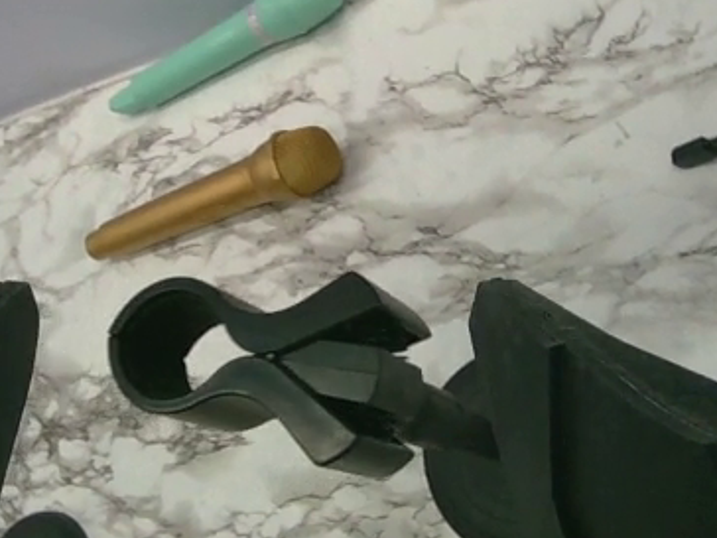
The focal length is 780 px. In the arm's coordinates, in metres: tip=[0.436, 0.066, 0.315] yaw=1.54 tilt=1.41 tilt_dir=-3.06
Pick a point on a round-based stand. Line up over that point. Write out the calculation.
Round-based stand: pixel (465, 483)
Going straight down, the gripper lands at: (628, 489)
Error right in the picture ~ -0.076 m
Error up in the picture ~ 0.009 m
Picture right, in the arm's axes = (cos(yaw), sin(yaw)) = (cos(1.54), sin(1.54)) = (0.031, 1.000)
Picture up, in the arm's axes = (-sin(yaw), cos(yaw)) = (-1.000, 0.031)
Move = error right * picture right + error up * picture up = -0.076 * (0.031, 1.000) + 0.009 * (-1.000, 0.031) = (-0.011, -0.076) m
Goal = tip + move = (0.436, 0.066) + (-0.011, -0.076) = (0.425, -0.010) m
Distance to move = sqrt((-0.011)**2 + (-0.076)**2) = 0.077 m
Already lined up (within 0.02 m)? 0.077 >= 0.02, so no
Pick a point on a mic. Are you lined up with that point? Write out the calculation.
Mic: pixel (294, 164)
Going straight down, the gripper lands at: (628, 489)
Error right in the picture ~ -0.156 m
Error up in the picture ~ 0.212 m
Picture right, in the arm's axes = (cos(yaw), sin(yaw)) = (cos(1.54), sin(1.54)) = (0.031, 1.000)
Picture up, in the arm's axes = (-sin(yaw), cos(yaw)) = (-1.000, 0.031)
Move = error right * picture right + error up * picture up = -0.156 * (0.031, 1.000) + 0.212 * (-1.000, 0.031) = (-0.217, -0.149) m
Goal = tip + move = (0.436, 0.066) + (-0.217, -0.149) = (0.219, -0.083) m
Distance to move = sqrt((-0.217)**2 + (-0.149)**2) = 0.263 m
Lined up (within 0.02 m)? 0.263 >= 0.02, so no
